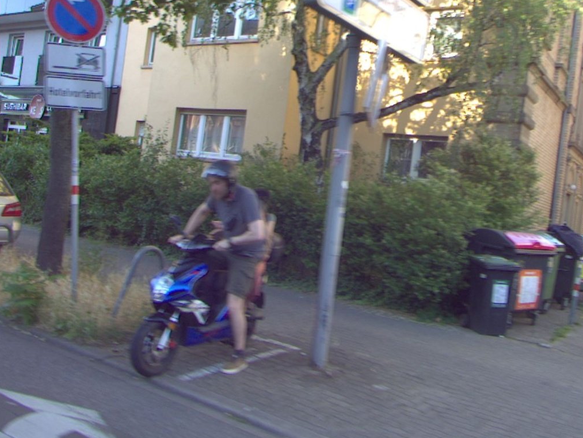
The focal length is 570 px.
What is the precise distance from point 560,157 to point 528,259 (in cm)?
876

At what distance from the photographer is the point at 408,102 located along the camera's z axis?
11.4 m

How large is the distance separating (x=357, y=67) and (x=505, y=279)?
412cm

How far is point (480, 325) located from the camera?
25.9ft

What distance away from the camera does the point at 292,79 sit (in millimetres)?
13656

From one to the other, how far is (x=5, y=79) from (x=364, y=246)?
21.3m

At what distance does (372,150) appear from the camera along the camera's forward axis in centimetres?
1447

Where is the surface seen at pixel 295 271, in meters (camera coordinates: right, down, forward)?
(0.10, 0.96, 11.02)

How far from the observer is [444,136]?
1328cm

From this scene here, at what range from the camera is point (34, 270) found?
755 centimetres

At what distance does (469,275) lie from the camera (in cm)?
854

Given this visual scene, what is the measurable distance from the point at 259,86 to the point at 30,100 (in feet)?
43.9

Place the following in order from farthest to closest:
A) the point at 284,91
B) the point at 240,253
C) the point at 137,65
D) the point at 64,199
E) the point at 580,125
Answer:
the point at 137,65 > the point at 580,125 > the point at 284,91 > the point at 64,199 > the point at 240,253

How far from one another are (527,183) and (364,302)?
4.17 metres

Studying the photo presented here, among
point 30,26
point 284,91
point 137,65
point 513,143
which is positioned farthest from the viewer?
point 30,26

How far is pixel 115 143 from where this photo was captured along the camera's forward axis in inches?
694

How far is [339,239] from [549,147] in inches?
460

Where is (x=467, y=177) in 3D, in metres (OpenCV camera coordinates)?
(3.29, -0.75, 10.34)

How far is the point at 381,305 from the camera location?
9.11m

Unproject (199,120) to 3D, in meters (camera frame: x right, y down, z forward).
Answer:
(-2.43, -2.56, 15.57)

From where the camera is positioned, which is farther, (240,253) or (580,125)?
(580,125)

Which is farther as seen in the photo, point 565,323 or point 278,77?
point 278,77
